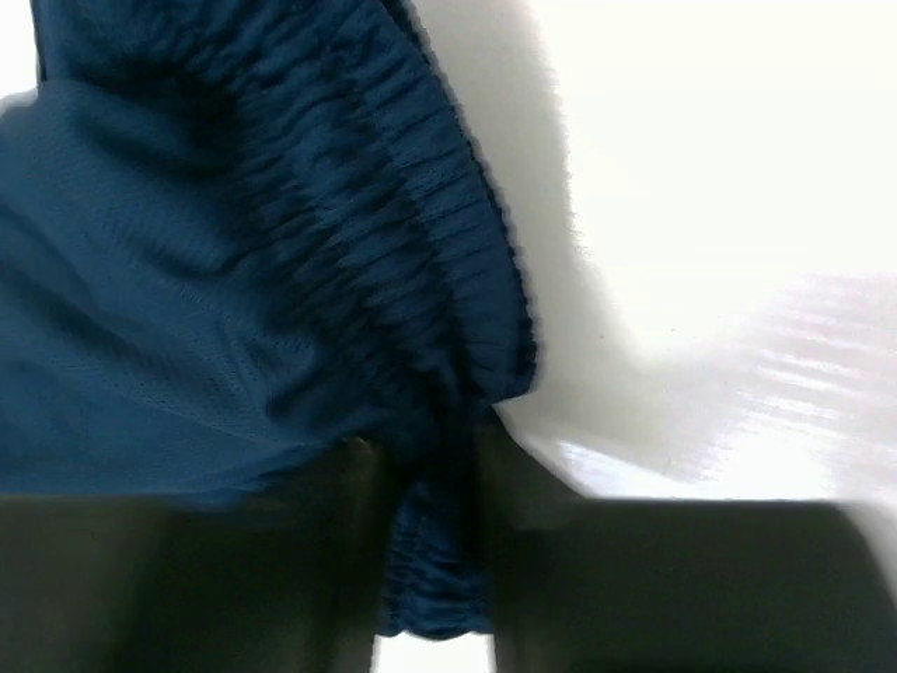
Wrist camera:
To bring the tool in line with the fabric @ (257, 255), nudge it left.
